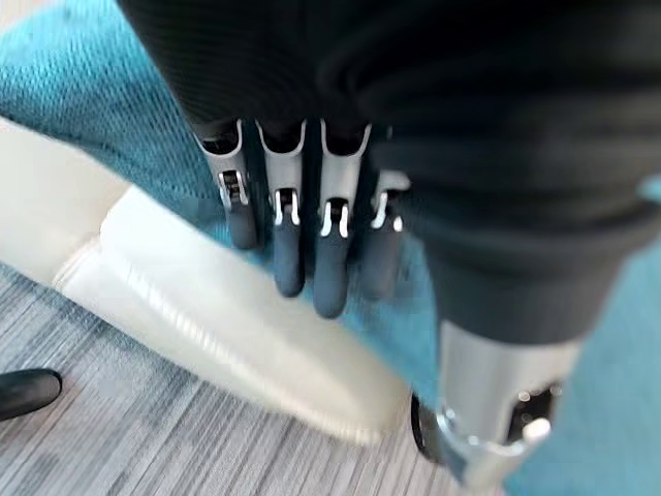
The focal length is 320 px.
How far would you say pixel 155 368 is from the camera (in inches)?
23.31

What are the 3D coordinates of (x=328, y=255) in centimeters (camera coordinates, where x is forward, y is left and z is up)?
(11.9, 0.3, 0.5)

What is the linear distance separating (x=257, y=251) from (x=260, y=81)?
0.243 feet

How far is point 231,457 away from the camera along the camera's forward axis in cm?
66.4

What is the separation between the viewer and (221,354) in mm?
226

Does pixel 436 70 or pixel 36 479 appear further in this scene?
pixel 36 479

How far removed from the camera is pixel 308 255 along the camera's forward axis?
12.9 cm

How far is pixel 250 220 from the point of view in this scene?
4.96 inches

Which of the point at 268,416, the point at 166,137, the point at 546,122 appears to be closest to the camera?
the point at 546,122

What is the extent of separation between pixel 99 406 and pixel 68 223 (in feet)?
1.46

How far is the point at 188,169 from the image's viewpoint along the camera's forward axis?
115 mm

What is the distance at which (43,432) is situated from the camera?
0.49 meters

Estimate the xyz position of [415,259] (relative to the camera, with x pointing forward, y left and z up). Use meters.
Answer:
(0.125, -0.031, 0.003)

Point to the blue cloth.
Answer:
(103, 93)

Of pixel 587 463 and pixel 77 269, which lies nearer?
pixel 587 463

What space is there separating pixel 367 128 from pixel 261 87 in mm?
37

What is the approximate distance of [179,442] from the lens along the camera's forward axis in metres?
0.61

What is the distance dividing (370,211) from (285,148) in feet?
0.12
